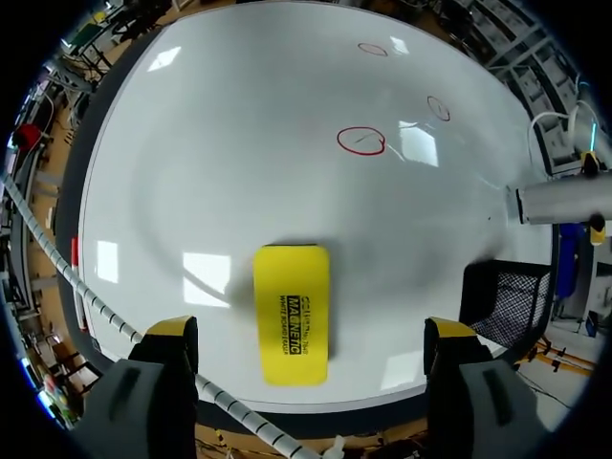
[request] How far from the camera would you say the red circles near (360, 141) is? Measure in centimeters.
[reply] 16.0 cm.
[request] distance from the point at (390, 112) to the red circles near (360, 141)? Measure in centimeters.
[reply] 5.4 cm.
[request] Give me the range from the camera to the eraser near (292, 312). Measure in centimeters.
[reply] 12.4 cm.
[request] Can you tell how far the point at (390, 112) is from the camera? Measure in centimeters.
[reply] 16.4 cm.
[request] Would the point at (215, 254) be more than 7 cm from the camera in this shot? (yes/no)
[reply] Yes.
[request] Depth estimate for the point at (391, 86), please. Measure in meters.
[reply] 0.166 m.
